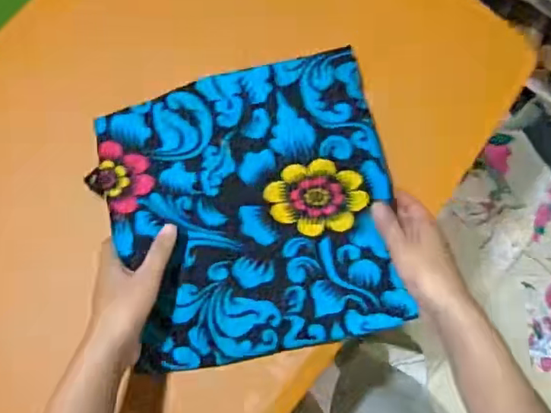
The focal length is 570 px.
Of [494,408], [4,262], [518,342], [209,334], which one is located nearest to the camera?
[494,408]

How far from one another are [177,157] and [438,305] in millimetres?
268

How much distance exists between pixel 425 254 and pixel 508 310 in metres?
0.818

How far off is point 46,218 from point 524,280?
94.3 centimetres

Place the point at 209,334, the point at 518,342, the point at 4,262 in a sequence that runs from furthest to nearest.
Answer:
the point at 518,342
the point at 4,262
the point at 209,334

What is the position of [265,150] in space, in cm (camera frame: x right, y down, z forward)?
(-0.9, -5.3, 54.3)

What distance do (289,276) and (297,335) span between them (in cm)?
5.2

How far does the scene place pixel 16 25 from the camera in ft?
2.323

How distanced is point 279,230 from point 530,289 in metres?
0.869

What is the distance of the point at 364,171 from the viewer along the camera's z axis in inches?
21.19

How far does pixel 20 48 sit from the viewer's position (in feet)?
2.366

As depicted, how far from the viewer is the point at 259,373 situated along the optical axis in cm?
52.9

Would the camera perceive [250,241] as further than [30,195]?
No

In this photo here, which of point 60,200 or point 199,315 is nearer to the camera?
point 199,315

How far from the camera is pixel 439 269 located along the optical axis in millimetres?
466

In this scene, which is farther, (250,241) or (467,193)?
(467,193)

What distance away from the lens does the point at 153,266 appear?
0.469 metres

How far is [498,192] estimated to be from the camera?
49.54 inches

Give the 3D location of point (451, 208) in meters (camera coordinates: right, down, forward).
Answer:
(0.398, 0.004, 1.289)

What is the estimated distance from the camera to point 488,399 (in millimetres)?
404

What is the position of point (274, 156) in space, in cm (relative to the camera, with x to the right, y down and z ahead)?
(-0.1, -4.8, 54.3)

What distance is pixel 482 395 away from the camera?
0.407m

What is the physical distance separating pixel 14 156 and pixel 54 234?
11.5 cm
